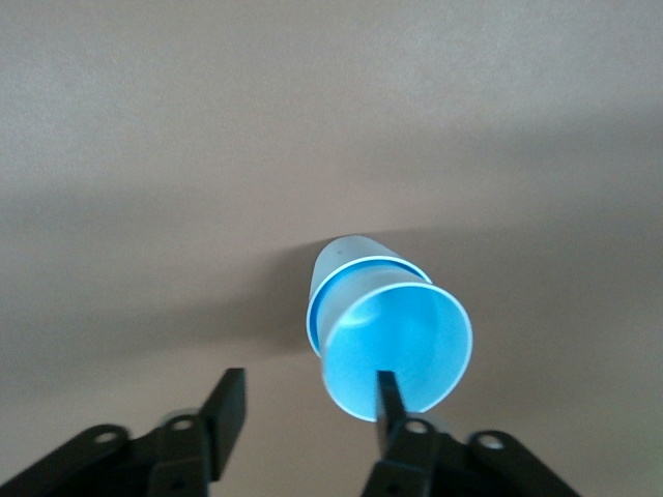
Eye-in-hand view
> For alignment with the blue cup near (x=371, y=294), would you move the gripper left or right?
right
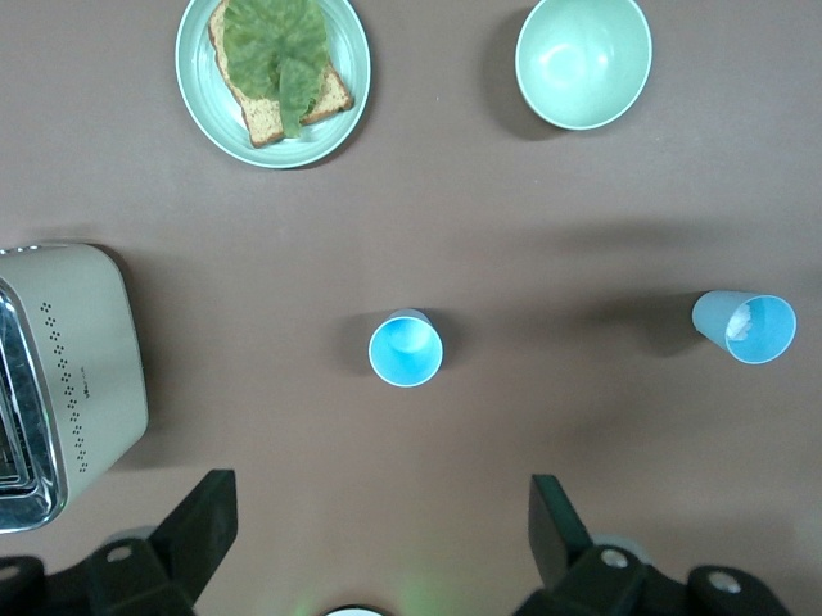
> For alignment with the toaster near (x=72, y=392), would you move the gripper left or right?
left
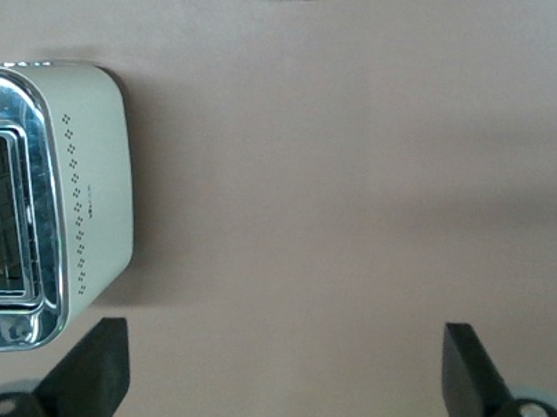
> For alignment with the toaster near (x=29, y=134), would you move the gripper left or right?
left
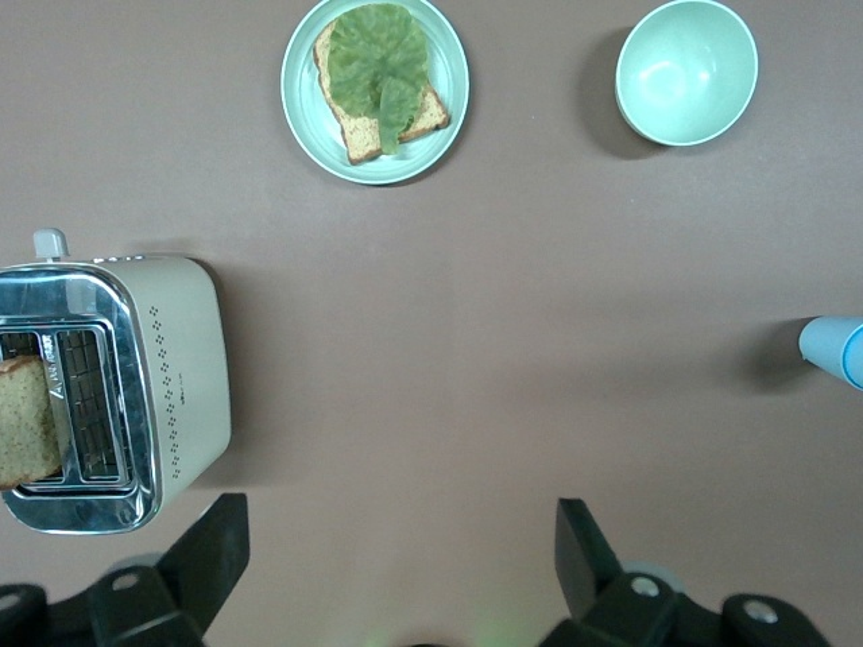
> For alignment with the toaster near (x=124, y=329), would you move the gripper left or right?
left
